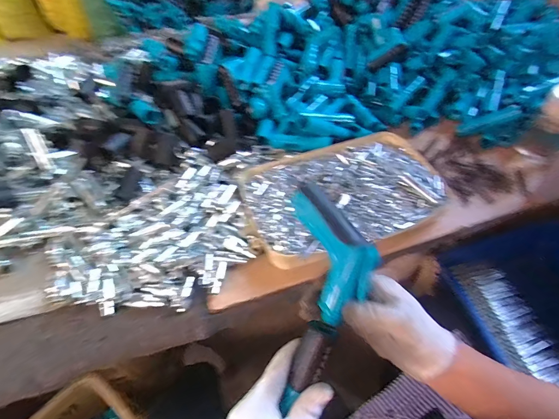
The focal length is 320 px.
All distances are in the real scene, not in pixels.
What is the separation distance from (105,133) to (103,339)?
1.340ft

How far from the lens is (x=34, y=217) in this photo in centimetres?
60.2

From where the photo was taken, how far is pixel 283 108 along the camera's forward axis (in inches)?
28.52

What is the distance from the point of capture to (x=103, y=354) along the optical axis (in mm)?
458

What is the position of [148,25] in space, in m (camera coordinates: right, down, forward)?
(-0.862, -1.221, 2.203)

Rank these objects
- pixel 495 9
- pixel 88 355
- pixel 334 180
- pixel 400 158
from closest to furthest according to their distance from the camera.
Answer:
pixel 88 355 < pixel 334 180 < pixel 400 158 < pixel 495 9

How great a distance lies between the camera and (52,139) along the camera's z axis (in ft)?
2.33

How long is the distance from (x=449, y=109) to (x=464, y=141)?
0.10 meters

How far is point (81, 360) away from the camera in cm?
45.8

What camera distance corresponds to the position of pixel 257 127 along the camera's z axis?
710mm

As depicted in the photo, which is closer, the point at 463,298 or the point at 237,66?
the point at 463,298

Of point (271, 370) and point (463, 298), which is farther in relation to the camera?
point (463, 298)

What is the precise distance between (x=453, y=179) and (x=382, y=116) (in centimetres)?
25.0

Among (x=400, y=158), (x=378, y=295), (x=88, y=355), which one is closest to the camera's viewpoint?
(x=378, y=295)

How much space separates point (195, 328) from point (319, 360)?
22.4 cm

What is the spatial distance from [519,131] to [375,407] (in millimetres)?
637

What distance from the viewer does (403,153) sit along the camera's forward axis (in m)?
0.63

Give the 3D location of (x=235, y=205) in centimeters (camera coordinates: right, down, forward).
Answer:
(-7.4, -0.6, 55.6)

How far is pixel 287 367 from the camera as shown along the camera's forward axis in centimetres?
31.6

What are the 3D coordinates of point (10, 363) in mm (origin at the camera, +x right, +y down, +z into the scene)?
(-351, 202, 451)

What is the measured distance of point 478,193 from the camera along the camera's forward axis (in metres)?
0.60

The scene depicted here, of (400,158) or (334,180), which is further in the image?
(400,158)

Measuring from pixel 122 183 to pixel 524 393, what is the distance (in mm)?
678
